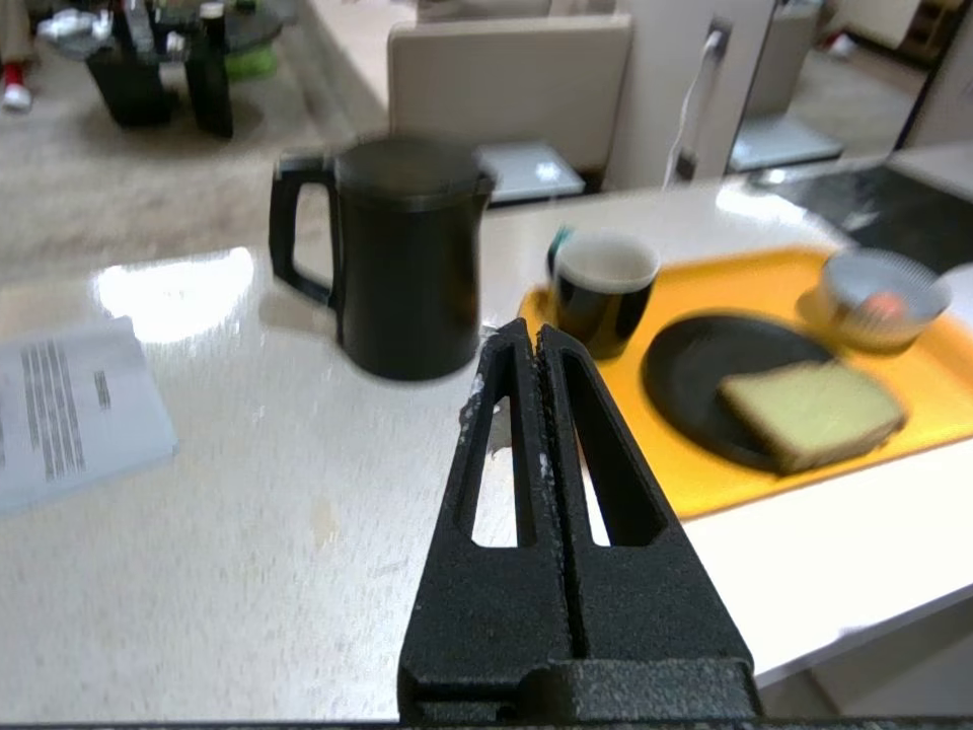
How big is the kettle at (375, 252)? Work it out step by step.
Actual size ≈ 20.4 cm
Edge pixels: (363, 369), (388, 135)
Apparent size = sqrt((388 - 363)^2 + (369 - 135)^2) = 235 px
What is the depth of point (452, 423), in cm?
56.9
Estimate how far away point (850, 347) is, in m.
0.668
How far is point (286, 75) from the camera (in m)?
3.639
